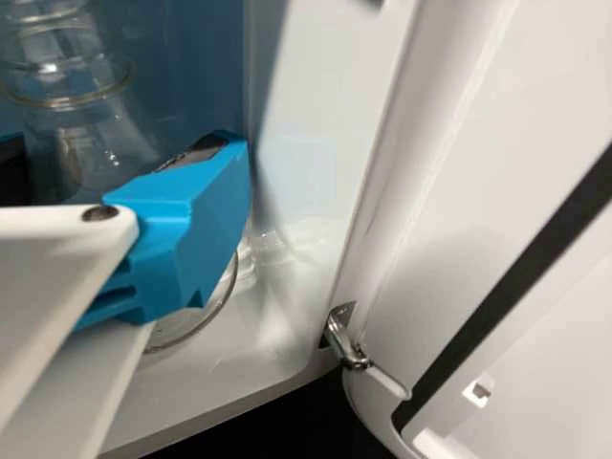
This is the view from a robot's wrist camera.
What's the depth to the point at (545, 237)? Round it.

about 9 centimetres

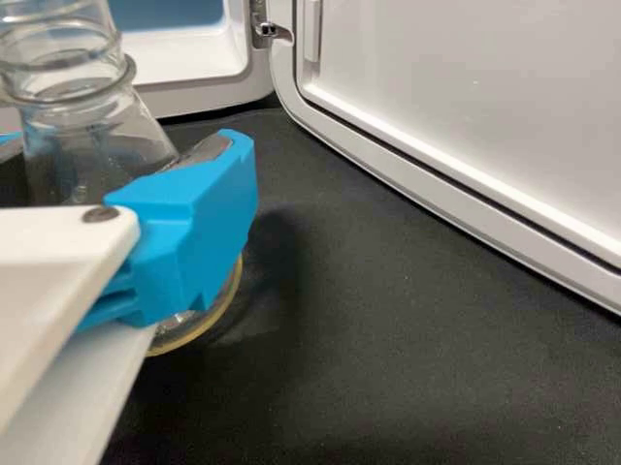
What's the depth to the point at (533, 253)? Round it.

about 20 centimetres

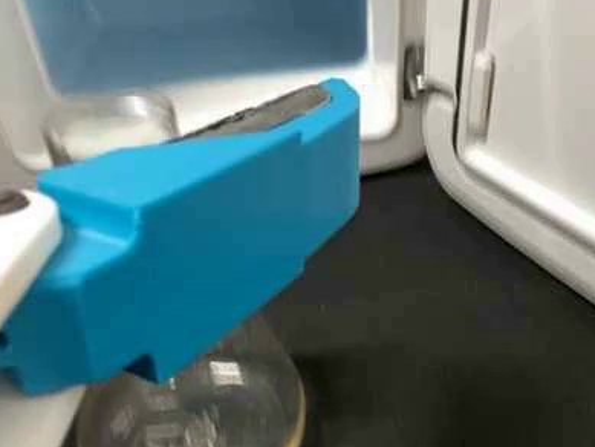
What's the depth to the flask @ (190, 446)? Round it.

about 23 centimetres

